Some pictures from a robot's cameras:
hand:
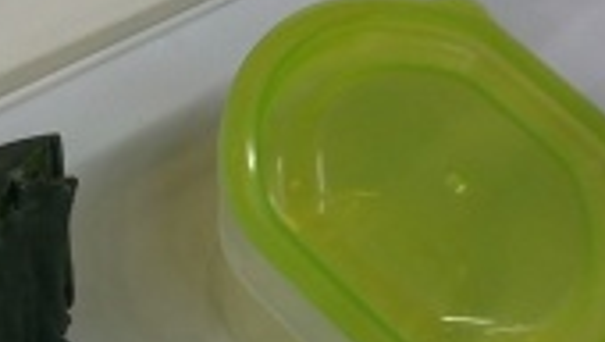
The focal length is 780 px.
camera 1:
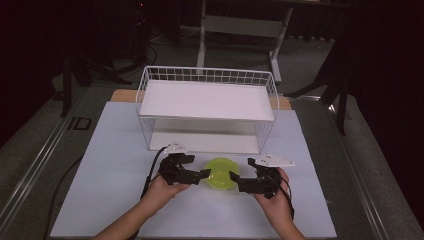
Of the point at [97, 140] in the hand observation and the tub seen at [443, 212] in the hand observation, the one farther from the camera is the point at [97, 140] in the hand observation.
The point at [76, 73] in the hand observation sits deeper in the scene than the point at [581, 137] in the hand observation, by 0.031 m.
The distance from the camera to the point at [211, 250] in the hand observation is 0.205 m.
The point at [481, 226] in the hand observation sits 0.166 m from the camera.
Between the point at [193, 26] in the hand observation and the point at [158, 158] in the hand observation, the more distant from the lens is the point at [193, 26] in the hand observation.
